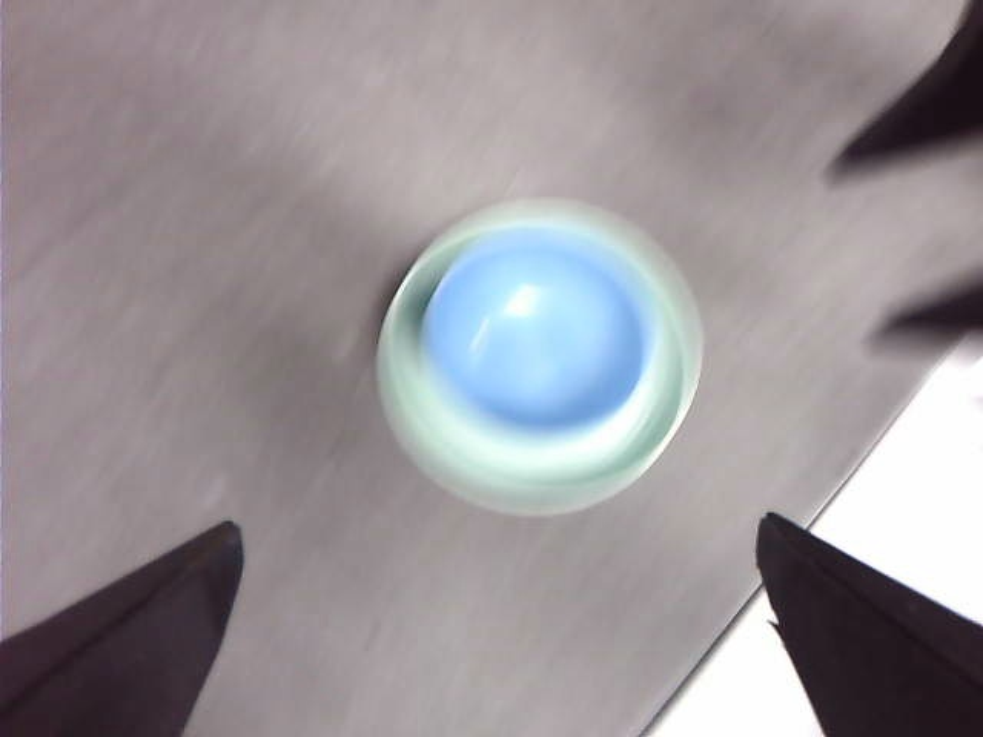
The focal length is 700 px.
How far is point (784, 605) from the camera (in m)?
0.111
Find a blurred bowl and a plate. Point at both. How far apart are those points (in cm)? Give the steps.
Blurred bowl: pixel (533, 335), depth ≈ 47.3 cm
Plate: pixel (446, 447), depth ≈ 45.1 cm
Gap in the image plane ≈ 9.4 cm
Depth gap = 47.3 − 45.1 = 2.2 cm
Total distance = √(gap in the image plane² + depth gap²) = √(9.4² + 2.2²) = 9.7 cm
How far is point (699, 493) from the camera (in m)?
0.452
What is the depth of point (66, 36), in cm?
54.5
